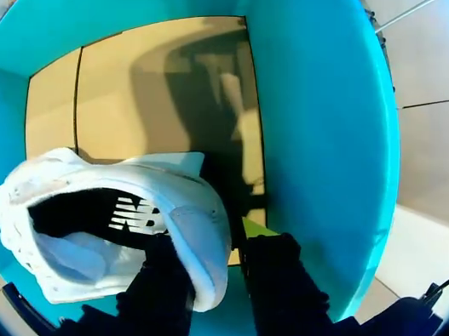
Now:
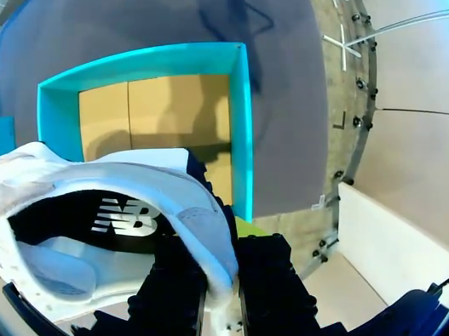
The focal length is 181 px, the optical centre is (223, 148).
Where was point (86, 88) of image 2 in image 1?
[37, 70]
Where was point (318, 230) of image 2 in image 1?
hidden
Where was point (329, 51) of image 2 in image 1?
hidden
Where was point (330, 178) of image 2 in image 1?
hidden
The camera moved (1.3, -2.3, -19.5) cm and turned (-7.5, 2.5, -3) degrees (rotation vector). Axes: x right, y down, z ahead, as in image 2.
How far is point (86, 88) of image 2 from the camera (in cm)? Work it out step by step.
In image 1: (37, 70)
Lens distortion: too large to triangulate
Depth ≈ 30.7 cm
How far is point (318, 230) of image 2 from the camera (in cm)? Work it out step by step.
In image 1: hidden, so can't triangulate
Depth ≈ 136.8 cm
